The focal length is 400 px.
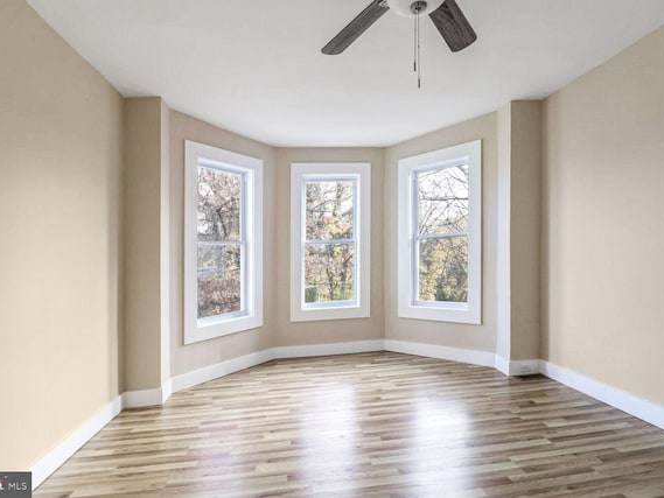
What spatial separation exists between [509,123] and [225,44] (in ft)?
8.44

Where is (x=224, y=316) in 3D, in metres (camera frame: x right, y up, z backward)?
(-1.11, -0.70, -4.06)

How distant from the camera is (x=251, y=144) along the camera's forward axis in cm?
430

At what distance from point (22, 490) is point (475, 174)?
411 cm

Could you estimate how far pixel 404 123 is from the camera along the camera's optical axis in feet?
12.9

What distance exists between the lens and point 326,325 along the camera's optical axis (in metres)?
4.69

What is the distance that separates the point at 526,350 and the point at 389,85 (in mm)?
2654

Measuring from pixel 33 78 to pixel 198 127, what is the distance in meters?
1.71

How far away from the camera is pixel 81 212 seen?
8.20 ft

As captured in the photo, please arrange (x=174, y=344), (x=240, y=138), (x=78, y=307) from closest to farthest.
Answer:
(x=78, y=307)
(x=174, y=344)
(x=240, y=138)

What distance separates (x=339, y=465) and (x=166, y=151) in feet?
8.97

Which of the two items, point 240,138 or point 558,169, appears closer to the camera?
point 558,169

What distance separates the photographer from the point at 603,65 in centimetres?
295

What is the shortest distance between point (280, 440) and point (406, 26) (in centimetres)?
263

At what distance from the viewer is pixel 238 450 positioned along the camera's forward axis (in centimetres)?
239

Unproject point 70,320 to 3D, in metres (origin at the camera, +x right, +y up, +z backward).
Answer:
(-1.60, -0.44, -2.39)

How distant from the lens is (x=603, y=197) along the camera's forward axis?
2998 millimetres

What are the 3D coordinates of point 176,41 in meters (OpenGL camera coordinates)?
(-0.94, 1.26, -2.37)

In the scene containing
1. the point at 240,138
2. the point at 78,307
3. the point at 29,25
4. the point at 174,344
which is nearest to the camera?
the point at 29,25

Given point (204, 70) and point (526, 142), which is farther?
point (526, 142)

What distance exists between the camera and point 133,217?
10.3 ft

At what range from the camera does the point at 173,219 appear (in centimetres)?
344

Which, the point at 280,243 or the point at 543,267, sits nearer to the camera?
the point at 543,267
